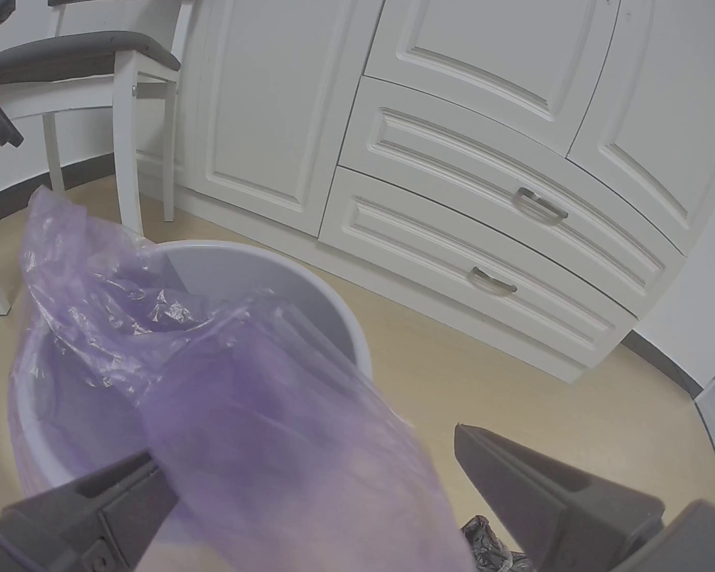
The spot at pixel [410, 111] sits 44.1 cm from the camera.
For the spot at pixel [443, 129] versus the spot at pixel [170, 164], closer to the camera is the spot at pixel [443, 129].
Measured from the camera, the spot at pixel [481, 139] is 43.0 cm away.
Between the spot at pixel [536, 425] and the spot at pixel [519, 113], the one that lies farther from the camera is the spot at pixel [536, 425].
